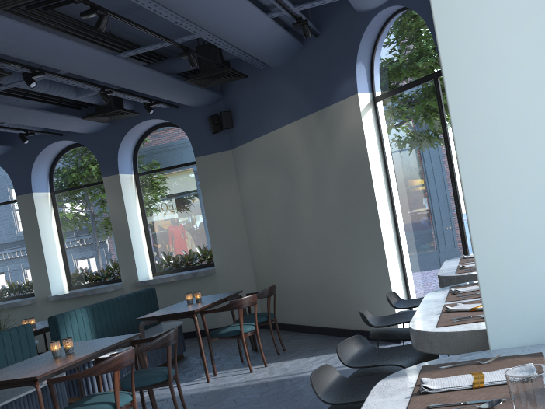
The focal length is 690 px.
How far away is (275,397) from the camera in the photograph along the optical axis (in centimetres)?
587

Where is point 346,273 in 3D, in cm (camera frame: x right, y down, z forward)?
(86, 80, 797)

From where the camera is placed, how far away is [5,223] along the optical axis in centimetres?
1203

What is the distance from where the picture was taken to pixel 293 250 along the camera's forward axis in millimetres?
9006

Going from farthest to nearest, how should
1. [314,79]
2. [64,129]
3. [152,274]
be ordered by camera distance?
[152,274]
[64,129]
[314,79]

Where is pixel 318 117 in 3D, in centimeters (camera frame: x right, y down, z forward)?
(54, -101, 803)

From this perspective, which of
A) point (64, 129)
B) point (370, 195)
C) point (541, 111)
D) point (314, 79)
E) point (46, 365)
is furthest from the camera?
point (64, 129)

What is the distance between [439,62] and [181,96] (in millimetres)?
3999

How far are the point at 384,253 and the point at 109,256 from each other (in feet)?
18.7

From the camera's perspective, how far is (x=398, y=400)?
1601 millimetres

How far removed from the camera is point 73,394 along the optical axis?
7.13 m

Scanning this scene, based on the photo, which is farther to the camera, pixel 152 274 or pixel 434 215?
pixel 152 274

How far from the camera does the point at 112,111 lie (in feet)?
32.1

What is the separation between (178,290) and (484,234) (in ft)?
29.3

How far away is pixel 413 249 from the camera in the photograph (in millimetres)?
7165

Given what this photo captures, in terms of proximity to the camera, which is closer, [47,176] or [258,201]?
[258,201]

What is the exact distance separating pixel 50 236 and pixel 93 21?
201 inches

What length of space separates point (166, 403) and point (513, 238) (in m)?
5.14

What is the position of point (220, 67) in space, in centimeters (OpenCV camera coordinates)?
(-62, -166, 850)

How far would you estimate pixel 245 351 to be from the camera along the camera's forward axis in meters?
7.13

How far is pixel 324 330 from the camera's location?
855 centimetres

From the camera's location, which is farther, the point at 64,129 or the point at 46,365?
the point at 64,129

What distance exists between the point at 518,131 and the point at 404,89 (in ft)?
16.9
